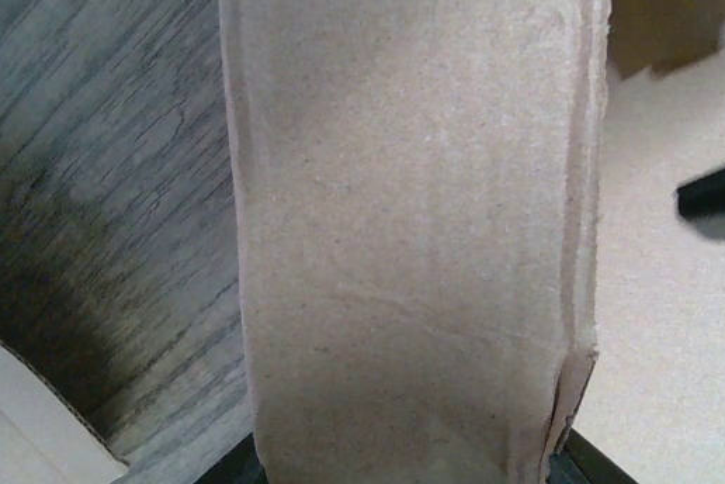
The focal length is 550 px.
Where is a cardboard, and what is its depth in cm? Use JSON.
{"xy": [415, 54], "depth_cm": 6.5}
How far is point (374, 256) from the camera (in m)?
0.070
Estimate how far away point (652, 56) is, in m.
0.150
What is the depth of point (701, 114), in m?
0.152
